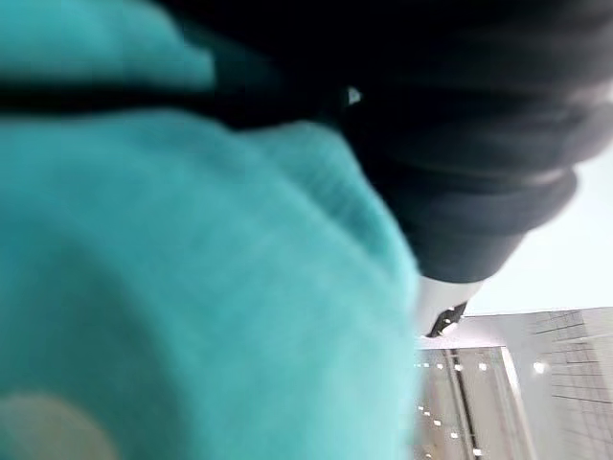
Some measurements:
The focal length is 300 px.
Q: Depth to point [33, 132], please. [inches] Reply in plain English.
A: Measured from the camera, point [33, 132] is 1.7in away.
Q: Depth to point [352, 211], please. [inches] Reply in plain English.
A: Measured from the camera, point [352, 211] is 2.4in away.
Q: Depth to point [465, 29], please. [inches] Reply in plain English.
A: Measured from the camera, point [465, 29] is 2.3in away.
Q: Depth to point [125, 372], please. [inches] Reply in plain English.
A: Measured from the camera, point [125, 372] is 1.9in away.
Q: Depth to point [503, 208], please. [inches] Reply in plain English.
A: Measured from the camera, point [503, 208] is 3.0in away.
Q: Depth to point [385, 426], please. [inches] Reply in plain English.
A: Measured from the camera, point [385, 426] is 2.0in away.
